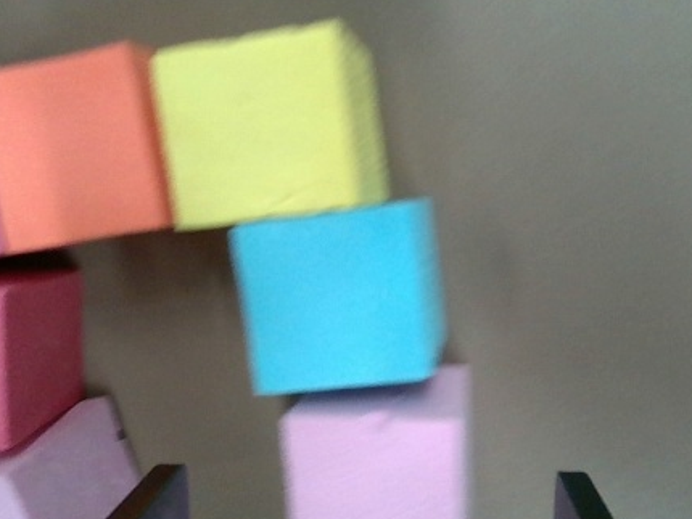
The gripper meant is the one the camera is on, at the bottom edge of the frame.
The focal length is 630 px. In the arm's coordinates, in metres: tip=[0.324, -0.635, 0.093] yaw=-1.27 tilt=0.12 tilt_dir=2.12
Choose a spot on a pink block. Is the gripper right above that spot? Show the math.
Pink block: at (372, 457)
Going straight down, the gripper lands at: (392, 447)
Error right in the picture ≈ -0.007 m
Error up in the picture ≈ -0.003 m
Picture right, in the arm's axes = (cos(yaw), sin(yaw)) = (cos(-1.27), sin(-1.27)) = (0.296, -0.955)
Picture up, in the arm's axes = (-sin(yaw), cos(yaw)) = (0.955, 0.296)
Move = error right × picture right + error up × picture up = -0.007 × (0.296, -0.955) + (-0.003) × (0.955, 0.296) = (-0.005, 0.006) m
New position = tip + move = (0.324, -0.635) + (-0.005, 0.006) = (0.319, -0.629) m
Length of the move = √((-0.005)² + 0.006²) = 0.008 m
Lined up (within 0.02 m)? 0.008 < 0.02, so yes
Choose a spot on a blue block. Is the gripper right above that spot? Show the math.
Blue block: at (340, 288)
Going straight down, the gripper lands at: (392, 447)
Error right in the picture ≈ -0.018 m
Error up in the picture ≈ 0.051 m
Picture right, in the arm's axes = (cos(yaw), sin(yaw)) = (cos(-1.27), sin(-1.27)) = (0.296, -0.955)
Picture up, in the arm's axes = (-sin(yaw), cos(yaw)) = (0.955, 0.296)
Move = error right × picture right + error up × picture up = -0.018 × (0.296, -0.955) + 0.051 × (0.955, 0.296) = (0.043, 0.032) m
New position = tip + move = (0.324, -0.635) + (0.043, 0.032) = (0.367, -0.603) m
Length of the move = √(0.043² + 0.032²) = 0.054 m
Lined up (within 0.02 m)? 0.054 ≥ 0.02, so no
